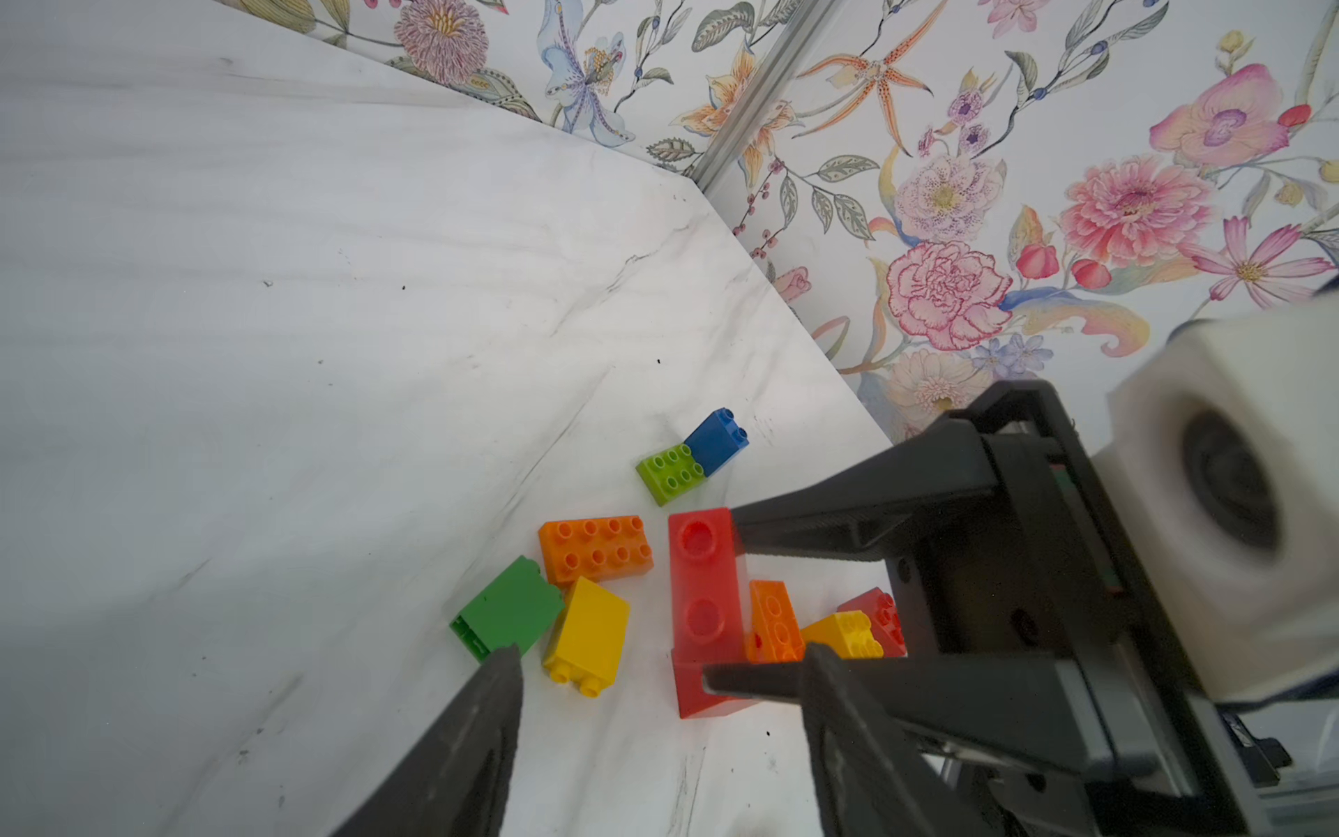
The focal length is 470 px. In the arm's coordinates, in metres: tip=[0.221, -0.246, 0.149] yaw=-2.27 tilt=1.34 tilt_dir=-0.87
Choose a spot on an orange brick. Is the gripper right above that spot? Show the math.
Orange brick: pixel (597, 547)
Where the gripper would land: (454, 794)
Gap right in the image ≈ 0.042 m
Gap up in the image ≈ 0.104 m
Image right, in the arm's axes = (cos(yaw), sin(yaw)) = (cos(-2.27), sin(-2.27)) = (-0.644, -0.765)
Image up, in the arm's axes = (-sin(yaw), cos(yaw)) = (0.765, -0.644)
Move = gap right × image right + gap up × image up = 0.042 × (-0.644, -0.765) + 0.104 × (0.765, -0.644) = (0.053, -0.099) m
Goal = tip + move = (0.221, -0.246) + (0.053, -0.099) = (0.274, -0.345) m
Distance to move = √(0.053² + (-0.099)²) = 0.112 m
Lined up (within 0.02 m)? 0.112 ≥ 0.02, so no
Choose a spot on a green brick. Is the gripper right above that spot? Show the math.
Green brick: pixel (513, 612)
Where the gripper would land: (454, 794)
Gap right in the image ≈ 0.003 m
Gap up in the image ≈ 0.059 m
Image right, in the arm's axes = (cos(yaw), sin(yaw)) = (cos(-2.27), sin(-2.27)) = (-0.644, -0.765)
Image up, in the arm's axes = (-sin(yaw), cos(yaw)) = (0.765, -0.644)
Move = gap right × image right + gap up × image up = 0.003 × (-0.644, -0.765) + 0.059 × (0.765, -0.644) = (0.043, -0.040) m
Goal = tip + move = (0.221, -0.246) + (0.043, -0.040) = (0.264, -0.286) m
Distance to move = √(0.043² + (-0.040)²) = 0.059 m
Lined up (within 0.02 m)? 0.059 ≥ 0.02, so no
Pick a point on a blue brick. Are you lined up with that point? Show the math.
Blue brick: pixel (718, 440)
Where the gripper would land: (454, 794)
Gap right in the image ≈ 0.115 m
Gap up in the image ≈ 0.194 m
Image right, in the arm's axes = (cos(yaw), sin(yaw)) = (cos(-2.27), sin(-2.27)) = (-0.644, -0.765)
Image up, in the arm's axes = (-sin(yaw), cos(yaw)) = (0.765, -0.644)
Move = gap right × image right + gap up × image up = 0.115 × (-0.644, -0.765) + 0.194 × (0.765, -0.644) = (0.074, -0.213) m
Goal = tip + move = (0.221, -0.246) + (0.074, -0.213) = (0.295, -0.459) m
Distance to move = √(0.074² + (-0.213)²) = 0.225 m
Lined up (within 0.02 m)? 0.225 ≥ 0.02, so no
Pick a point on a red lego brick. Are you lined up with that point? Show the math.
Red lego brick: pixel (881, 620)
Where the gripper would land: (454, 794)
Gap right in the image ≈ 0.247 m
Gap up in the image ≈ 0.104 m
Image right, in the arm's axes = (cos(yaw), sin(yaw)) = (cos(-2.27), sin(-2.27)) = (-0.644, -0.765)
Image up, in the arm's axes = (-sin(yaw), cos(yaw)) = (0.765, -0.644)
Move = gap right × image right + gap up × image up = 0.247 × (-0.644, -0.765) + 0.104 × (0.765, -0.644) = (-0.080, -0.256) m
Goal = tip + move = (0.221, -0.246) + (-0.080, -0.256) = (0.141, -0.502) m
Distance to move = √((-0.080)² + (-0.256)²) = 0.268 m
Lined up (within 0.02 m)? 0.268 ≥ 0.02, so no
